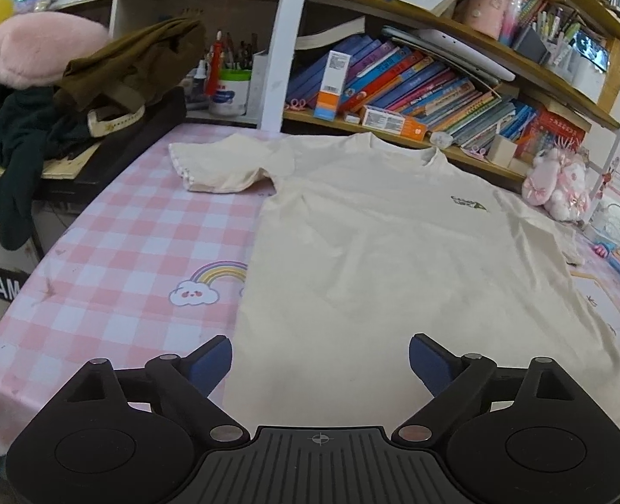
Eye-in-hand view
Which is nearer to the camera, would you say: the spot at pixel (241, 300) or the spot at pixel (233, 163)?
spot at pixel (241, 300)
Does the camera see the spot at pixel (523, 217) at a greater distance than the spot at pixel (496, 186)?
no
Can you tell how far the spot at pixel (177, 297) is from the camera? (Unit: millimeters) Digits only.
248
